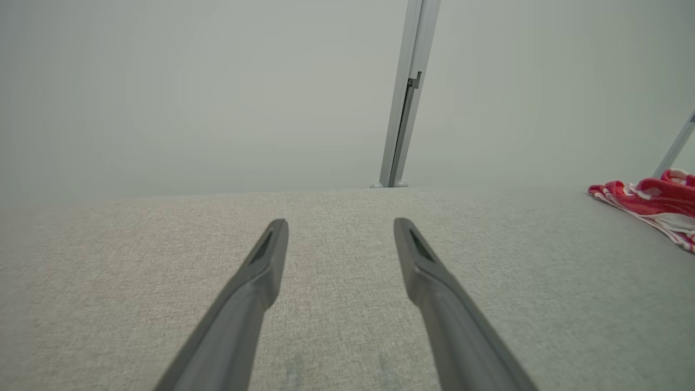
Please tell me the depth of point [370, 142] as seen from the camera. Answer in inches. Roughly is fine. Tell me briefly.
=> The camera is separated from point [370, 142] by 25 in.
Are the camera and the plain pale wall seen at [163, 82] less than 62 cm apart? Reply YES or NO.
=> YES
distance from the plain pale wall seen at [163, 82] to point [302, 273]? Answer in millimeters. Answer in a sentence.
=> Between the plain pale wall seen at [163, 82] and point [302, 273], the distance is 483 mm.
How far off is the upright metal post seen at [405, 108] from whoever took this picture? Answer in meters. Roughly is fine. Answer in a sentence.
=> Seen from the camera, the upright metal post seen at [405, 108] lies at a depth of 0.62 m.
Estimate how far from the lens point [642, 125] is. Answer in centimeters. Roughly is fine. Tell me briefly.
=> Measured from the camera, point [642, 125] is 83 cm away.
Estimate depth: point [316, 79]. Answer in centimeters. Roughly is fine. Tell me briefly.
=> In camera coordinates, point [316, 79] has a depth of 53 cm.
